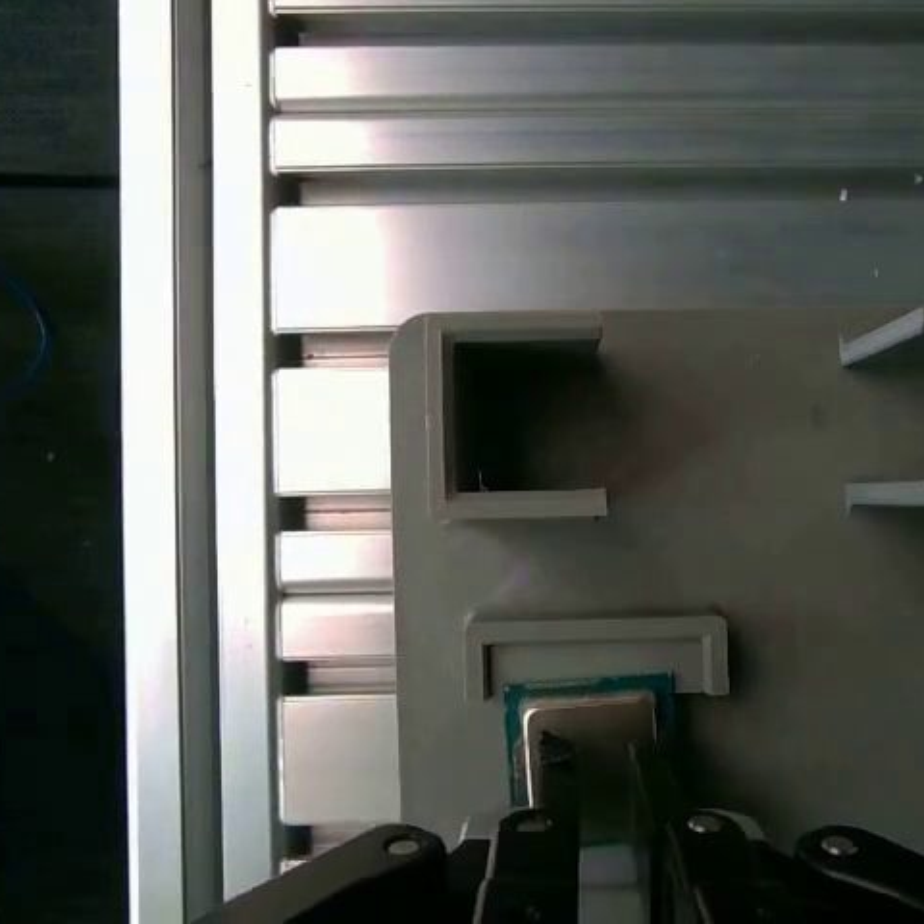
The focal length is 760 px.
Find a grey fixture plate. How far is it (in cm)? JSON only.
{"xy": [728, 428], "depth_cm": 18.1}
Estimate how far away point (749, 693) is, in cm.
18.0
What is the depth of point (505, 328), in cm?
14.4
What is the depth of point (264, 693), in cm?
18.4
